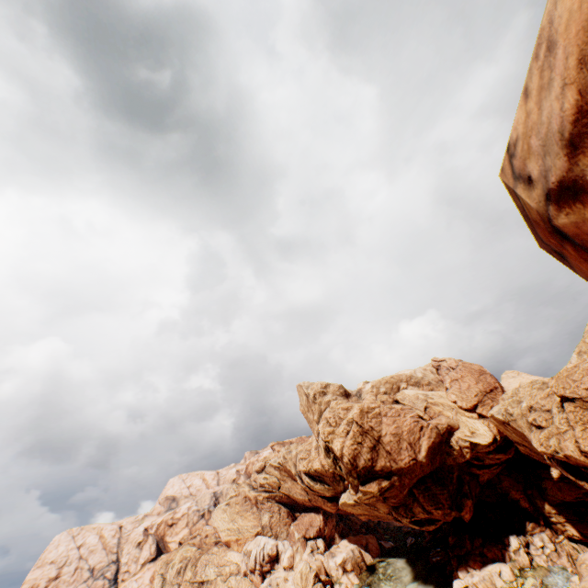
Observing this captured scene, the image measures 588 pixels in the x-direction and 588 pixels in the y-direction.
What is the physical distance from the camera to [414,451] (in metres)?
52.6

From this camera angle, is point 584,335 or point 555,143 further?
point 584,335

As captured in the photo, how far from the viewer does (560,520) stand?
55281mm

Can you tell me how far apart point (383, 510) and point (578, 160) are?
79.3 metres

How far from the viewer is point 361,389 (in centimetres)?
7331

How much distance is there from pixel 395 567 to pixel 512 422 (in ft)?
158

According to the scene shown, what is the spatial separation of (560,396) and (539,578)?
3859cm

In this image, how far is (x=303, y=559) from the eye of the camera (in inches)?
2766

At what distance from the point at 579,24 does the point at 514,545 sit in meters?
81.0

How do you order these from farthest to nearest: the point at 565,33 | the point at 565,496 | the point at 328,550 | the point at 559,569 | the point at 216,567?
1. the point at 216,567
2. the point at 328,550
3. the point at 565,496
4. the point at 559,569
5. the point at 565,33

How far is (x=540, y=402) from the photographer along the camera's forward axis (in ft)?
132

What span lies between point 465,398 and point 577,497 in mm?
24155

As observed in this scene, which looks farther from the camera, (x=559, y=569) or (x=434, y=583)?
(x=434, y=583)

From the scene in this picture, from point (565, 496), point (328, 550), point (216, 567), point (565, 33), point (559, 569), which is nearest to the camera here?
point (565, 33)

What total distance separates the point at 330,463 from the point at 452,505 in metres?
24.5

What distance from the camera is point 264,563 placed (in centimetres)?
7606

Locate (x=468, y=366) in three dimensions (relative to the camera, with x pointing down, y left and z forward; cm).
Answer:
(1671, -4034, 6812)

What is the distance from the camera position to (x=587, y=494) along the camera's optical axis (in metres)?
54.2

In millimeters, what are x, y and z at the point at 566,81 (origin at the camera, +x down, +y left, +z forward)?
(-1523, -1951, 2105)

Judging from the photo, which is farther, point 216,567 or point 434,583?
point 216,567

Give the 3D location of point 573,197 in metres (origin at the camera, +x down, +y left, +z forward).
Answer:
(-0.73, -2.11, 2.22)

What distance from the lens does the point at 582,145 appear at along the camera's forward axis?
204cm

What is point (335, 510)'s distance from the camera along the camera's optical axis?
79.7m
